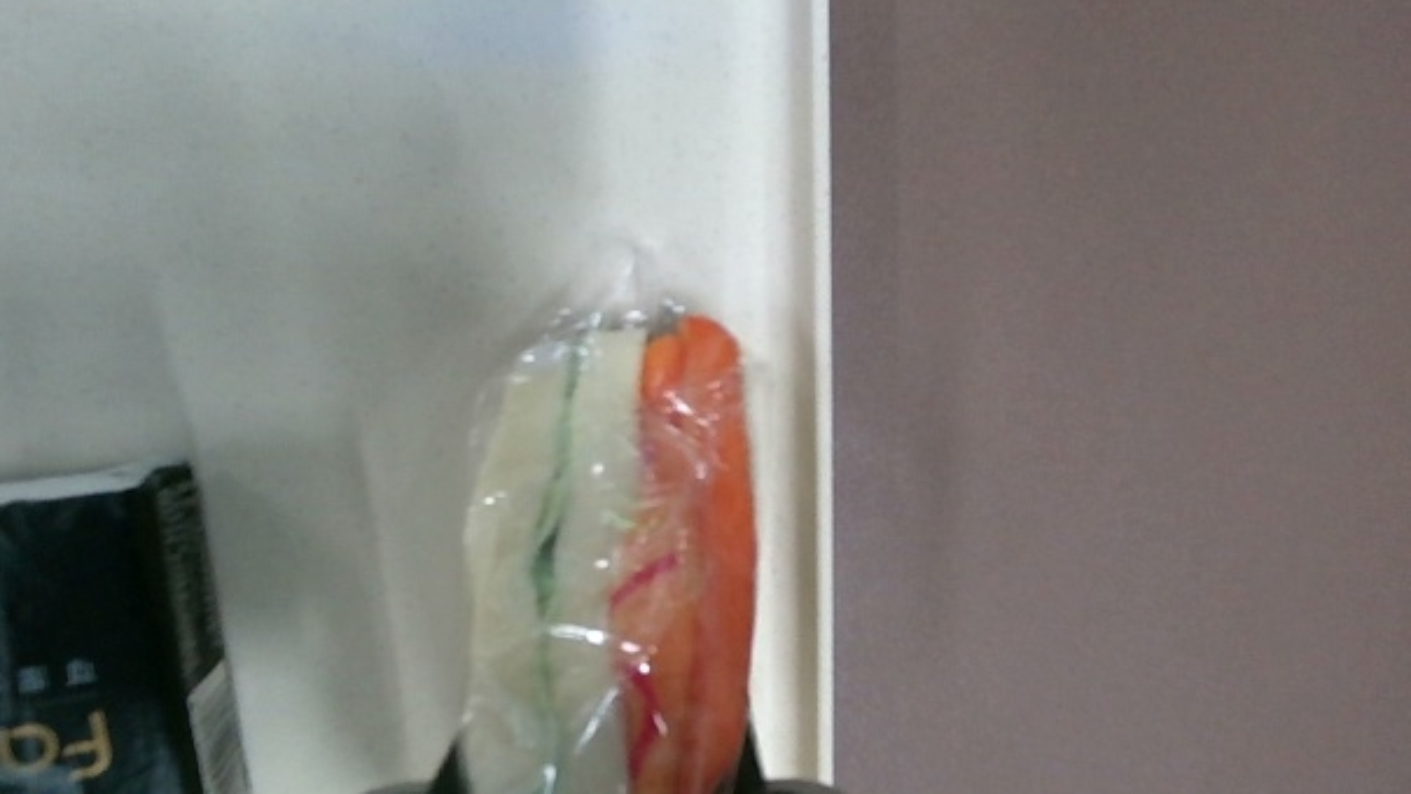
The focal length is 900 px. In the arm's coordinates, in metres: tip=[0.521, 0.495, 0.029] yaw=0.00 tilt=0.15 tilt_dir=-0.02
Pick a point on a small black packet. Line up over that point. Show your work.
Small black packet: at (80, 743)
Where the gripper would land: (617, 732)
Offset right in the picture ≈ -0.087 m
Offset up in the picture ≈ 0.004 m
Picture right, in the arm's axes = (cos(yaw), sin(yaw)) = (cos(0.00), sin(0.00)) = (1.000, 0.000)
Picture up, in the arm's axes = (-sin(yaw), cos(yaw)) = (0.000, 1.000)
Move = offset right × picture right + offset up × picture up = -0.087 × (1.000, 0.000) + 0.004 × (0.000, 1.000) = (-0.087, 0.004) m
New position = tip + move = (0.521, 0.495) + (-0.087, 0.004) = (0.434, 0.499) m
Distance to move = √((-0.087)² + 0.004²) = 0.087 m
Lined up to begin with (within 0.02 m)? 0.087 ≥ 0.02, so no
